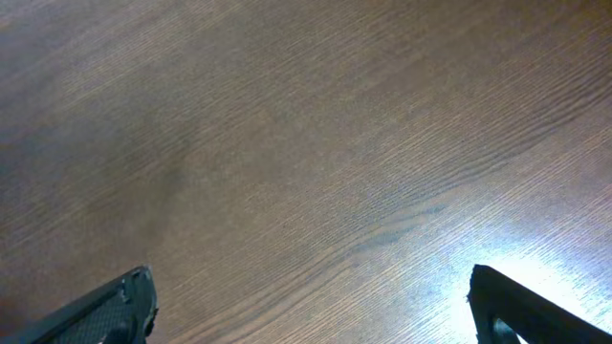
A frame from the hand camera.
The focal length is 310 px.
How far is pixel column 405, row 175 located from pixel column 32, row 229 in metres?
=> 0.350 metres
Is pixel column 432, row 120 at less than 0.23 metres from the camera? Write 1 for yes and 0 for no.
=> 0
How far is pixel column 333, row 227 from where the picture was taken in metres?
=> 0.284 metres
Report the point-to-point distance between pixel column 229, row 273 and pixel column 333, row 227. Measure in metres.
=> 0.103 metres
What is the depth value of pixel column 405, row 175 in metres?
=> 0.291 metres
